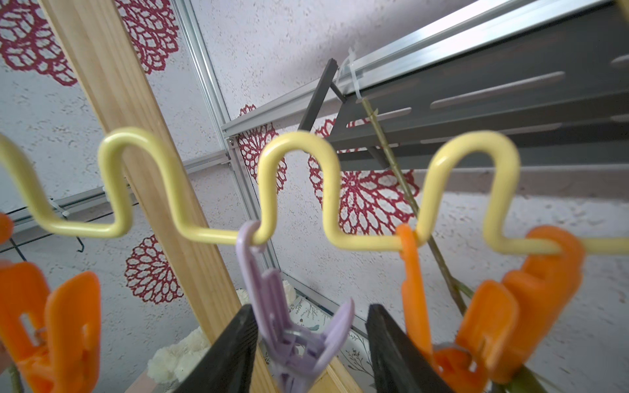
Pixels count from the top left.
- Does the orange clothespin located at x=57, y=362 lie closer than 7.6cm to the tips of the claw? Answer yes or no.
- no
